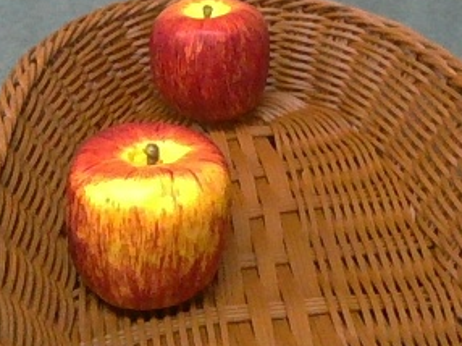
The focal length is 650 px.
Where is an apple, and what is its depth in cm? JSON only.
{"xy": [149, 183], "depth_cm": 23.9}
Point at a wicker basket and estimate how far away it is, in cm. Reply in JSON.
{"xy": [357, 337], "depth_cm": 25.3}
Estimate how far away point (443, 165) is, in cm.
31.2
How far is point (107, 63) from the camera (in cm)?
38.7
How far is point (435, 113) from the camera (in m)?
0.33
